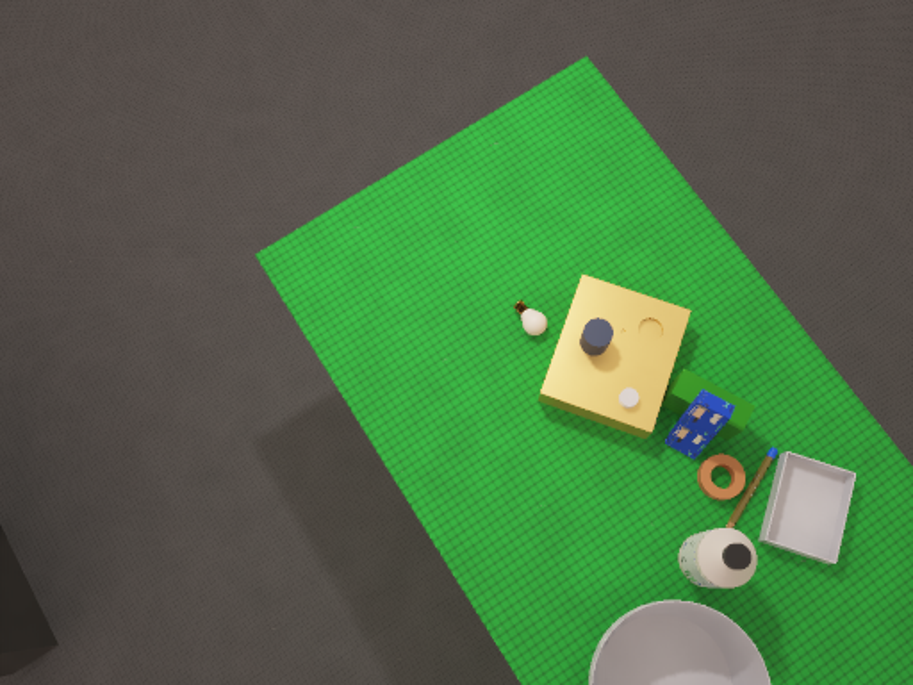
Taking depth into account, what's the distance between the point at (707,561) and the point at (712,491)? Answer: 142 millimeters.
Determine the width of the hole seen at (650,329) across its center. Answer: 34 millimeters.
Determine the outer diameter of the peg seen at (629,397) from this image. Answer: 25 millimeters.
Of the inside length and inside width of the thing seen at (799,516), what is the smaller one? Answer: 87 millimeters.
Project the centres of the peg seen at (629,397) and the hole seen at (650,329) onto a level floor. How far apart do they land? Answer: 101 millimeters.
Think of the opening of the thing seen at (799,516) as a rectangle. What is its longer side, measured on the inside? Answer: 117 millimeters.
